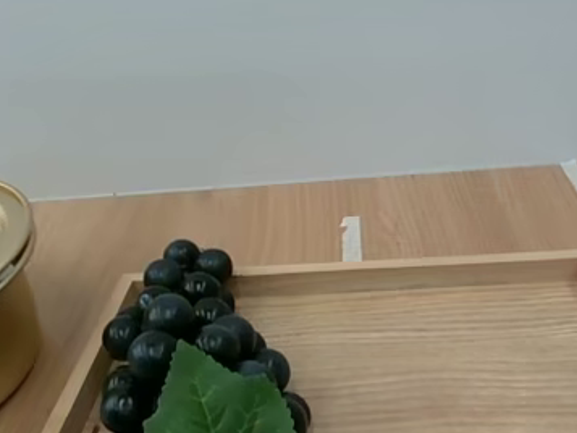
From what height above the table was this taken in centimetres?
21.7 centimeters
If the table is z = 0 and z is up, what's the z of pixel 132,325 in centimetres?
4.5 centimeters
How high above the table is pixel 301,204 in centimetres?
0.0 centimeters
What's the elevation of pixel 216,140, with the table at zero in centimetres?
3.9 centimeters
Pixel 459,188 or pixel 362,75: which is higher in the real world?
pixel 362,75
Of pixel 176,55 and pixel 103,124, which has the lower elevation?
pixel 103,124
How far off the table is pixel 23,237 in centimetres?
7.4 centimeters
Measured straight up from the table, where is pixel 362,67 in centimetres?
8.3 centimeters
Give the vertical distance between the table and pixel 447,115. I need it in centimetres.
4.4 centimeters
